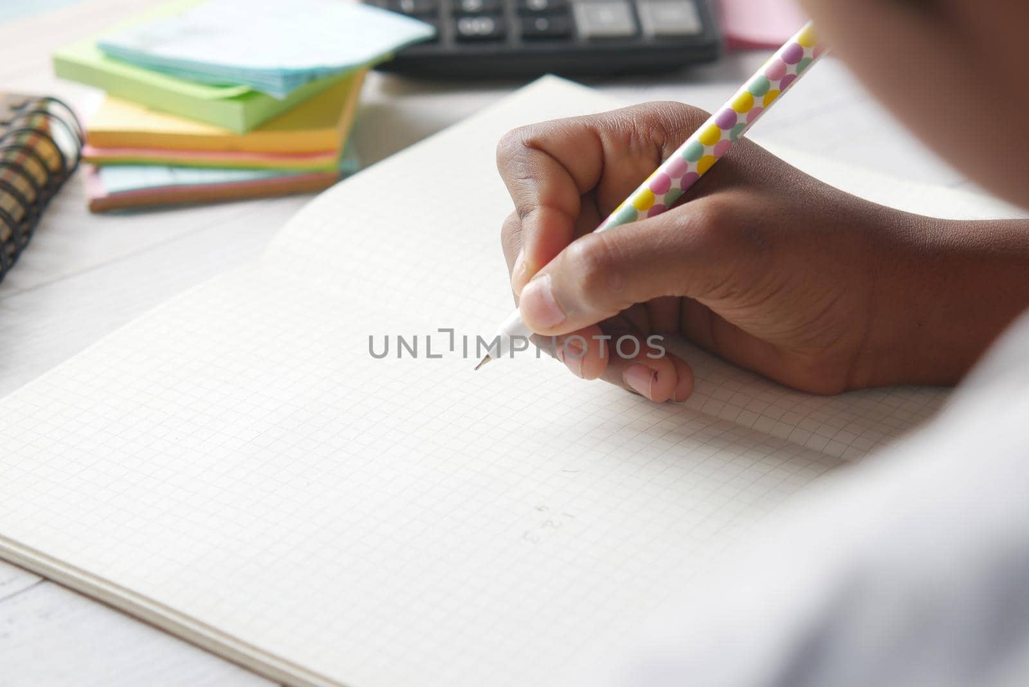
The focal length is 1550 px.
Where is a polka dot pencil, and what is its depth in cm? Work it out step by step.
Position in the image: (694, 155)
Edges: (476, 368), (818, 38)
Apparent span = √((818 - 476)² + (368 - 38)²) = 475 px
True span ≈ 12.0 cm
Depth = focal length × true span / apparent span = 1550 × 12.0 / 475 = 39.2 cm
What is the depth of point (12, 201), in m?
0.475
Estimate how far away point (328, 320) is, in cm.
42.5
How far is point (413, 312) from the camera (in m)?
0.429
